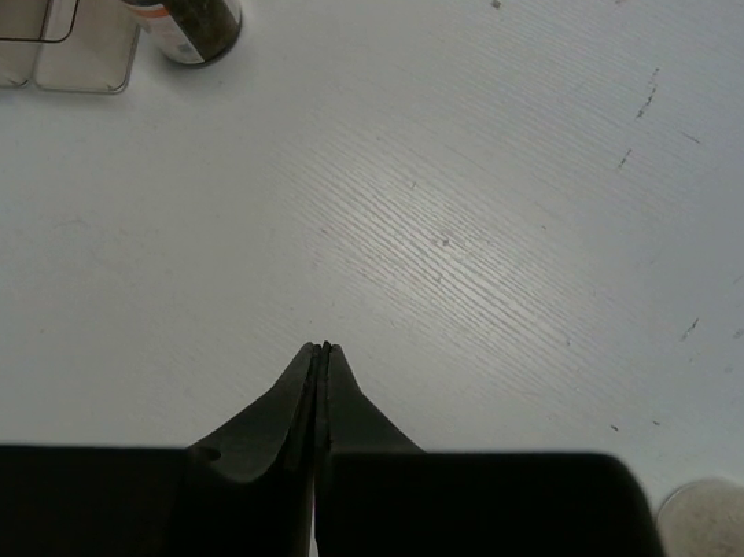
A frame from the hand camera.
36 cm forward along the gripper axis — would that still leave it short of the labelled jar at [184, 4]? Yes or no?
No
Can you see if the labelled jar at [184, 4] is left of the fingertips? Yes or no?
Yes
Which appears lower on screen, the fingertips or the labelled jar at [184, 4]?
The fingertips
